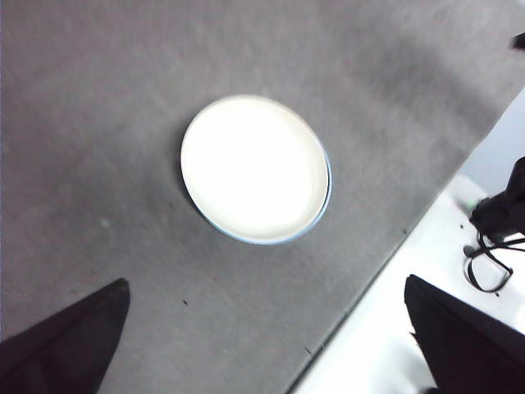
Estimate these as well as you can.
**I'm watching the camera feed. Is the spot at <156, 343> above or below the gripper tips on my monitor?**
below

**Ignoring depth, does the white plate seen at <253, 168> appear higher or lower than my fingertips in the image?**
higher

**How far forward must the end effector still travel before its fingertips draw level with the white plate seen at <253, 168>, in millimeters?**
391

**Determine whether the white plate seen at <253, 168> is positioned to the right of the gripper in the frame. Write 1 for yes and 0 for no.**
0

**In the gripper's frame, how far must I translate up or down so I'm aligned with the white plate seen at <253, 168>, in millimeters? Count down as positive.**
72

